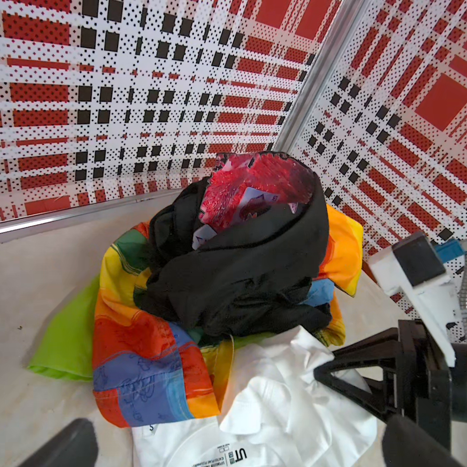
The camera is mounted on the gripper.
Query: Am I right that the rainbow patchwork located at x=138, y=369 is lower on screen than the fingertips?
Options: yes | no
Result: no
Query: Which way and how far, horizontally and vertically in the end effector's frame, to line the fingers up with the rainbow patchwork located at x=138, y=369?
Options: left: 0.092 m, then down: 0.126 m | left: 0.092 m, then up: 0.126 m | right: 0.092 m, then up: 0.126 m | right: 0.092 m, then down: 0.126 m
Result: left: 0.092 m, then down: 0.126 m
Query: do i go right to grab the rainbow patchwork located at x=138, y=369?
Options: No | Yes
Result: No
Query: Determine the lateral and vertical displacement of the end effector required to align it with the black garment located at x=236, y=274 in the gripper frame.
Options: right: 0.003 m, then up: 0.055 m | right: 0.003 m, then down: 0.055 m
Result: right: 0.003 m, then down: 0.055 m
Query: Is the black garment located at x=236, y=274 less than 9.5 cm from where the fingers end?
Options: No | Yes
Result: No
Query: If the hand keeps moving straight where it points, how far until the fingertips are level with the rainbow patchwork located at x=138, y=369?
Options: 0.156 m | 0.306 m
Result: 0.156 m
